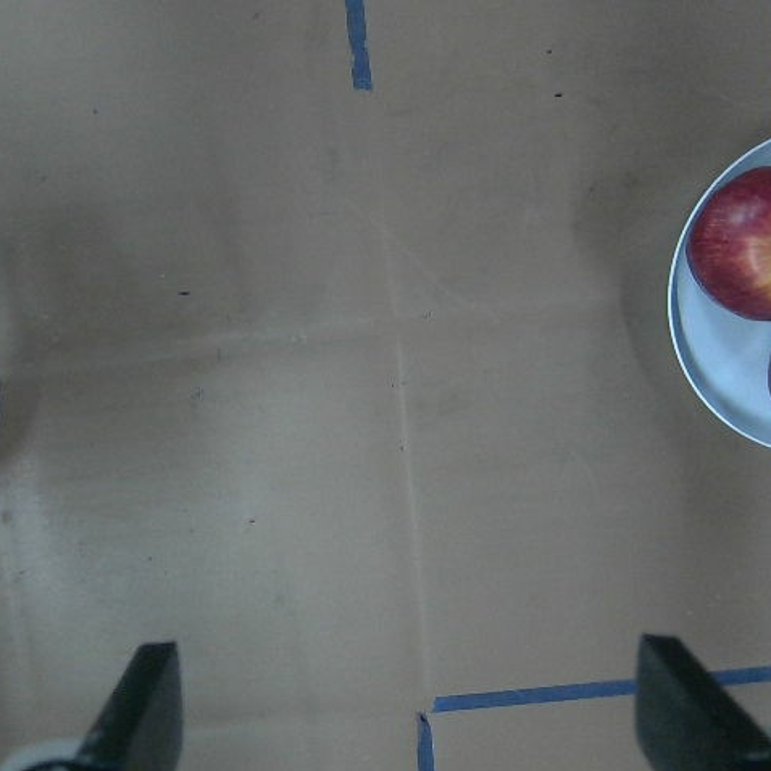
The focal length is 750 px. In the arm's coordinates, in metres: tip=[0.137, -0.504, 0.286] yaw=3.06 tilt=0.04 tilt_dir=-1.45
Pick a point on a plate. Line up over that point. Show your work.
Plate: pixel (712, 373)
Going straight down, the gripper lands at: (377, 455)
Error right in the picture ~ 0.193 m
Error up in the picture ~ 0.046 m
Picture right, in the arm's axes = (cos(yaw), sin(yaw)) = (cos(3.06), sin(3.06)) = (-0.997, 0.082)
Picture up, in the arm's axes = (-sin(yaw), cos(yaw)) = (-0.082, -0.997)
Move = error right * picture right + error up * picture up = 0.193 * (-0.997, 0.082) + 0.046 * (-0.082, -0.997) = (-0.196, -0.030) m
New position = tip + move = (0.137, -0.504) + (-0.196, -0.030) = (-0.059, -0.534) m
Length of the move = sqrt((-0.196)**2 + (-0.030)**2) = 0.198 m
Lined up already (within 0.02 m)? 0.198 >= 0.02, so no
